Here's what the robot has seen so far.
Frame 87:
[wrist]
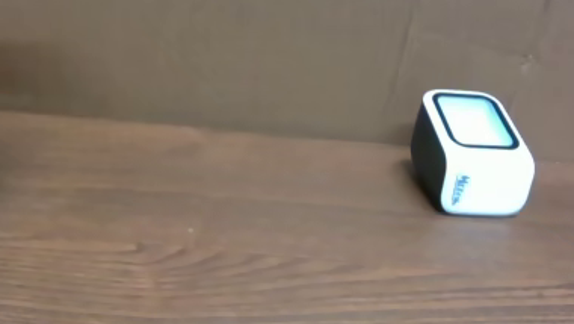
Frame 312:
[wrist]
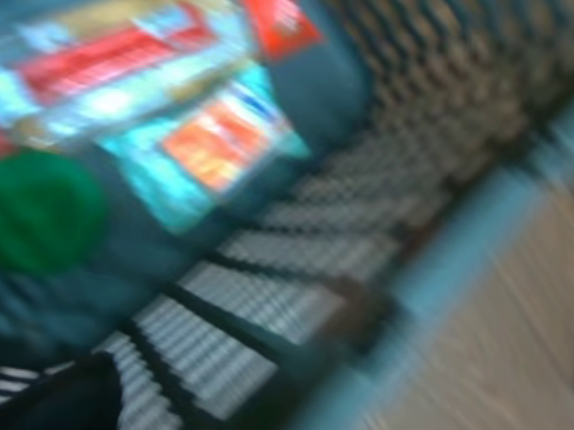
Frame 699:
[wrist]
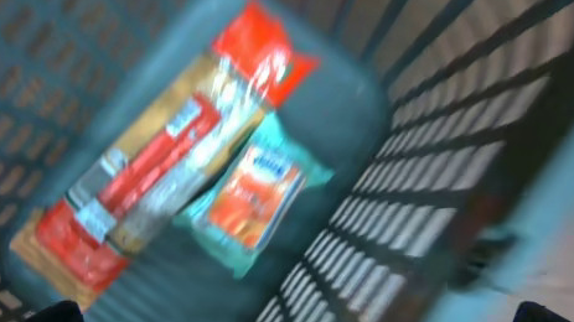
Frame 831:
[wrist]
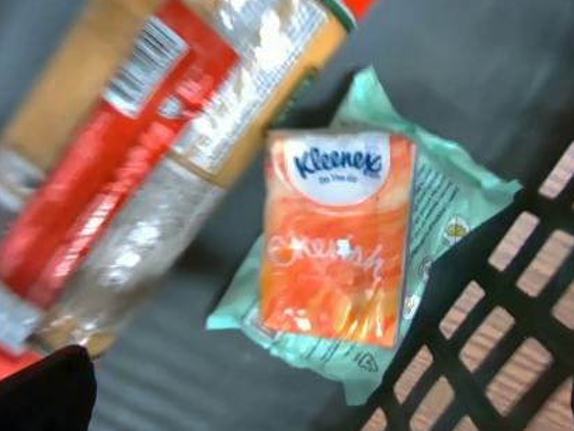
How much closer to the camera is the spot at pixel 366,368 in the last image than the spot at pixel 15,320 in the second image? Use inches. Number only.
4.9
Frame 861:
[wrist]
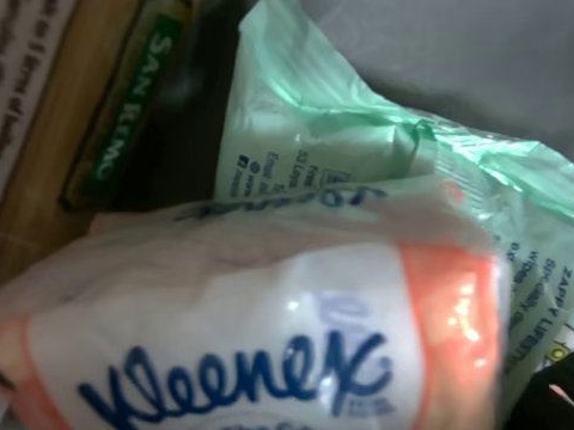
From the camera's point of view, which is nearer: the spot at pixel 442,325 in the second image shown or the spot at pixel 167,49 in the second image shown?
spot at pixel 167,49 in the second image shown
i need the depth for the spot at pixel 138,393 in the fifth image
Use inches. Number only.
2.1
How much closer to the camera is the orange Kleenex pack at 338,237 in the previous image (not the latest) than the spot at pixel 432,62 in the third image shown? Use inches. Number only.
5.4
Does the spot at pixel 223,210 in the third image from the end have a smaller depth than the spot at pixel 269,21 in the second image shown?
yes
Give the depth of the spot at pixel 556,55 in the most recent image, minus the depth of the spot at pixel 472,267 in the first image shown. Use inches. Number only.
-12.7
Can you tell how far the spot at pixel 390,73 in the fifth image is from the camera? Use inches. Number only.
4.1
